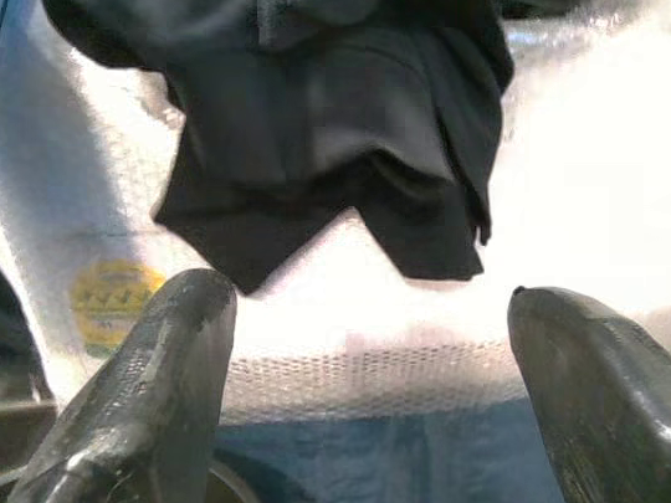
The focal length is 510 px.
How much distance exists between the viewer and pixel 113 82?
27.5 centimetres

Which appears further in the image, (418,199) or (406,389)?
(406,389)

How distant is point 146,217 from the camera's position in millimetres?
307

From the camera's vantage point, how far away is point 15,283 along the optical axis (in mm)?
330

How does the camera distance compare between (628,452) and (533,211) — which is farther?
(533,211)

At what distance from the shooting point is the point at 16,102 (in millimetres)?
275

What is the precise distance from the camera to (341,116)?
0.832ft

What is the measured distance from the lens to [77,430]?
5.7cm

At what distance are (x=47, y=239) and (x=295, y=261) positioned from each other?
157 millimetres

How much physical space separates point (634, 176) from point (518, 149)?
0.09m

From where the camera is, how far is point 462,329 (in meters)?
0.37

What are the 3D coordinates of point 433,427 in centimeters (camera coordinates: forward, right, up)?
(41.5, 8.1, -14.5)

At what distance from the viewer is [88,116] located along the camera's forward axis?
0.28 m

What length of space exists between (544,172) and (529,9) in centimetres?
10.0

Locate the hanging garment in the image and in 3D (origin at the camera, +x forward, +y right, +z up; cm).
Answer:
[314,111], at (25.6, -1.0, 7.2)

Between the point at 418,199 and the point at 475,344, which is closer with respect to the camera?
the point at 418,199

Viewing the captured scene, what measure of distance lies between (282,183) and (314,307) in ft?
0.34

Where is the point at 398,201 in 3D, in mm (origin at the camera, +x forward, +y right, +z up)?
(294, 37, 29)
